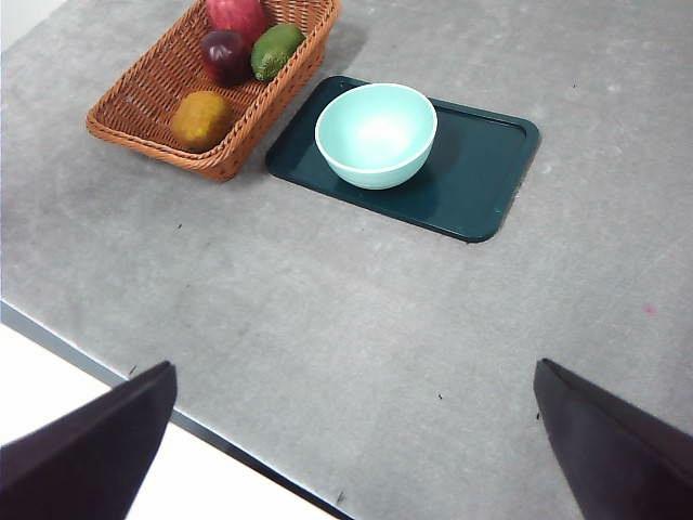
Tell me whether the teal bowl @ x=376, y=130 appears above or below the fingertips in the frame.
above

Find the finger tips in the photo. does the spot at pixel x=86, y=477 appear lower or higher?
lower

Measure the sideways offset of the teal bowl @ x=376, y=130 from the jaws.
2.3 cm to the right

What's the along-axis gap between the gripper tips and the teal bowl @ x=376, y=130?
43.7 cm

